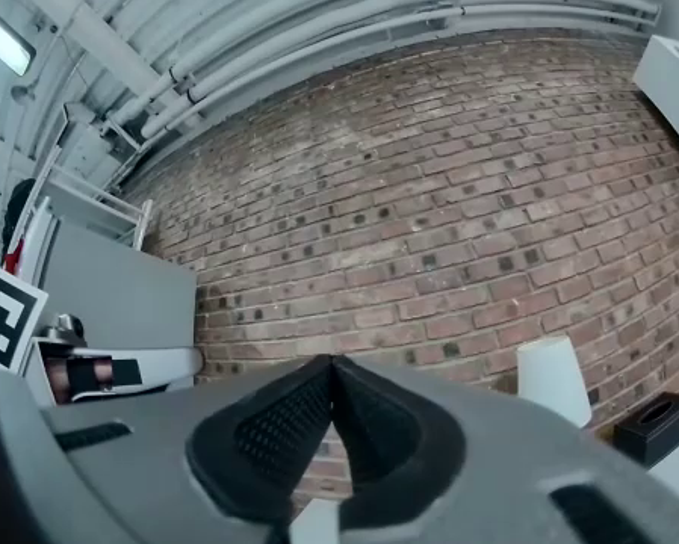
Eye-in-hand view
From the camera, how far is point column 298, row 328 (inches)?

The camera is 26.4 inches from point column 298, row 328.

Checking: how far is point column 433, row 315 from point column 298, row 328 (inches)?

roughly 14.9 inches

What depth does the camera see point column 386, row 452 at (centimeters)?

Its depth is about 7.4 centimeters.

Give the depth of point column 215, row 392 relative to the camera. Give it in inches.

2.8 inches from the camera.

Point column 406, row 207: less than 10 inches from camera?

No.

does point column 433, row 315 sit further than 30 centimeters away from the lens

Yes.

